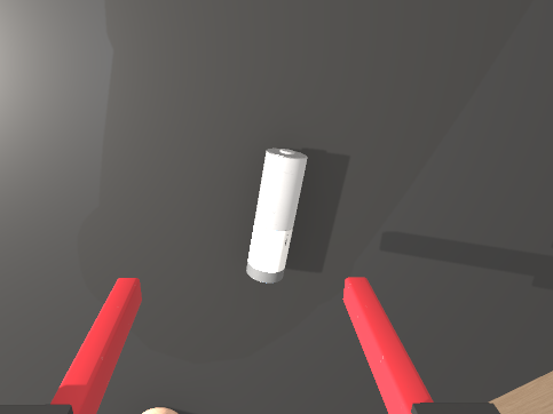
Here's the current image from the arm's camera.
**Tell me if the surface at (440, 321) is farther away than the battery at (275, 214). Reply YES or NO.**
YES.

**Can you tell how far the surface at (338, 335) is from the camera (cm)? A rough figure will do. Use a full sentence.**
The camera sees the surface at (338, 335) at a depth of 25 centimeters.

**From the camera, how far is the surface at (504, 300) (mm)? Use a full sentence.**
The surface at (504, 300) has a depth from the camera of 263 millimeters.

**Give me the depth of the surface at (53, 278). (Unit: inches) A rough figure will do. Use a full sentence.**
The estimated depth of the surface at (53, 278) from the camera is 8 inches.

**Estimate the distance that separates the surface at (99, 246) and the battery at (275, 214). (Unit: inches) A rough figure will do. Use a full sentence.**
In the real scene, the surface at (99, 246) and the battery at (275, 214) are separated by 4 inches, point to point.

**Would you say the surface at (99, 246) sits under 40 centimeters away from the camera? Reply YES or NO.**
YES.

